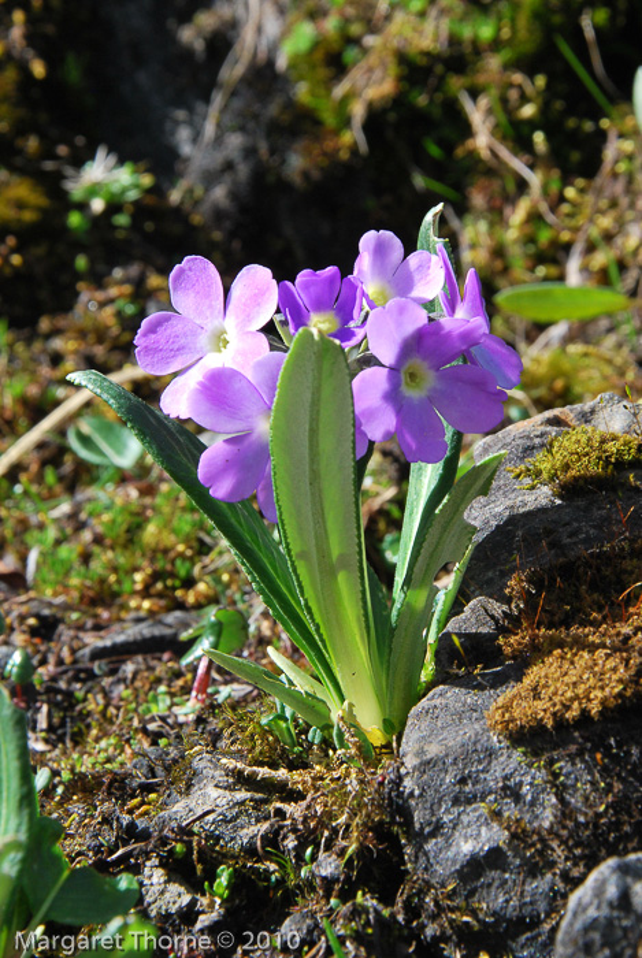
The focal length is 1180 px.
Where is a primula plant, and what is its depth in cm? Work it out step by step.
Pixel: (325, 455)
Edges: (304, 270), (370, 750)
Size in the image = sqrt((370 - 304)^2 + (750 - 270)^2) = 485 px
Physical size ≈ 9.1 cm
Distance = focal length * physical size / size in the image = 1180 * 9.1 / 485 = 22.1 cm
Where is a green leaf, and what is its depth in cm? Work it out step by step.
Pixel: (325, 512)
Edges: (300, 331), (366, 728)
Size in the image = sqrt((366 - 300)^2 + (728 - 331)^2) = 402 px
Physical size ≈ 7.5 cm
Distance = focal length * physical size / size in the image = 1180 * 7.5 / 402 = 22.0 cm
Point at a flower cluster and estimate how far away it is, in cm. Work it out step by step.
Pixel: (351, 315)
Edges: (143, 367), (507, 345)
Size in the image = sqrt((507 - 143)^2 + (367 - 345)^2) = 365 px
Physical size ≈ 6.7 cm
Distance = focal length * physical size / size in the image = 1180 * 6.7 / 365 = 21.7 cm
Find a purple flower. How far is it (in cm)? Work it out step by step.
Pixel: (241, 429)
Edges: (237, 370), (238, 501)
Size in the image = sqrt((238 - 237)^2 + (501 - 370)^2) = 131 px
Physical size ≈ 2.4 cm
Distance = focal length * physical size / size in the image = 1180 * 2.4 / 131 = 21.6 cm
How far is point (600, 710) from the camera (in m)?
0.21
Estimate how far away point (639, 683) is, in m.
0.21
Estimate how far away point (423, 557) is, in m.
0.23
